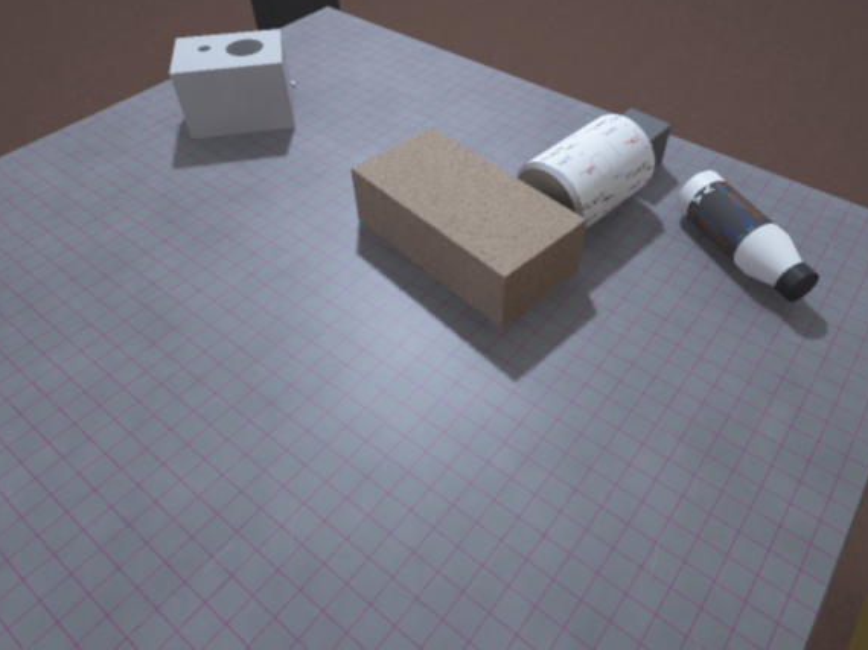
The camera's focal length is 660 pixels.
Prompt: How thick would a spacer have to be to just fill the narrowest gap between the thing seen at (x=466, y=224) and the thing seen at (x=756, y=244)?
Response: 4.5 inches

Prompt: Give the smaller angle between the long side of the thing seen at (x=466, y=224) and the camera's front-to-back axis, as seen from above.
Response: 40 deg

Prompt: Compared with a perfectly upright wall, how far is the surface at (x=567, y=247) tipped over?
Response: 0 deg

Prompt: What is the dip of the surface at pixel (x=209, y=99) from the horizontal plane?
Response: 90 deg

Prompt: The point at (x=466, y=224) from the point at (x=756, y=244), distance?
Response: 9.0 inches

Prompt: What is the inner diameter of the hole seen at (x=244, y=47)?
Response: 1.5 inches

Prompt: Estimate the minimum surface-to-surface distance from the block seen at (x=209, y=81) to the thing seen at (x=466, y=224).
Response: 6.6 inches

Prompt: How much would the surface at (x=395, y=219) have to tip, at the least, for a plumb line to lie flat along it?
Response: 0 deg

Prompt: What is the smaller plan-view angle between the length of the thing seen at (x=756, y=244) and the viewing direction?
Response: 19 deg

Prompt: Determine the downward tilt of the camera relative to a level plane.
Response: 49 deg

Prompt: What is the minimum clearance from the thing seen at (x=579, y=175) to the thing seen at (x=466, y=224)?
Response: 0.4 inches

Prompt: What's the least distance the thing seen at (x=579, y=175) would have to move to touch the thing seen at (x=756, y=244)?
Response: 1.2 inches

